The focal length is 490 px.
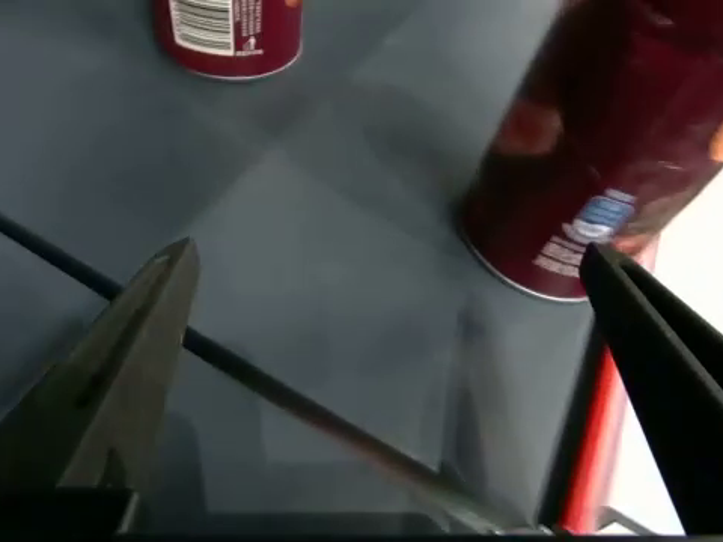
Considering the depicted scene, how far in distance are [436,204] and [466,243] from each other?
21 millimetres

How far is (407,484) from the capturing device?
13.2 cm

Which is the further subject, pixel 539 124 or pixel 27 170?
pixel 27 170

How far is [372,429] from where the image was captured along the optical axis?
0.457 ft

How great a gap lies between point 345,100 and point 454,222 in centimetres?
8.0

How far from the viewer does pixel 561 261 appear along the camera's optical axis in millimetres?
160

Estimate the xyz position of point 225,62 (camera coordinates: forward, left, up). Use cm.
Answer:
(21.1, 5.8, 8.8)

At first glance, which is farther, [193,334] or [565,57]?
[193,334]

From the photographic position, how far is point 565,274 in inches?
6.49

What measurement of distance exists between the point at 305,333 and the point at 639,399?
3.58 inches

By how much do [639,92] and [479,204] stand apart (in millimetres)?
68

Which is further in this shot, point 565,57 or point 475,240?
point 475,240

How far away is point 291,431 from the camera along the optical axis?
13.6cm

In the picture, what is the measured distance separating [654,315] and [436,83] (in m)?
0.177

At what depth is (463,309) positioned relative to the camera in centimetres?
16.7

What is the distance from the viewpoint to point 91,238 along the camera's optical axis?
16.4 centimetres

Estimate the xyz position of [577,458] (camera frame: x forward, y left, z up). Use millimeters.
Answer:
(148, -64, -56)

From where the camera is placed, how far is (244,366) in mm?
146

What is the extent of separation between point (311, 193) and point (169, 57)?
0.332 ft

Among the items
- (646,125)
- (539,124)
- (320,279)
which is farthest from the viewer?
(320,279)

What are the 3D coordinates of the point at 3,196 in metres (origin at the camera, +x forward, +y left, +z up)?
(0.168, 0.122, 0.025)

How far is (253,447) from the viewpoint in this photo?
0.132m

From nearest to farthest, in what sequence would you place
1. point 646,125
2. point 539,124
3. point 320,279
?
point 646,125
point 539,124
point 320,279
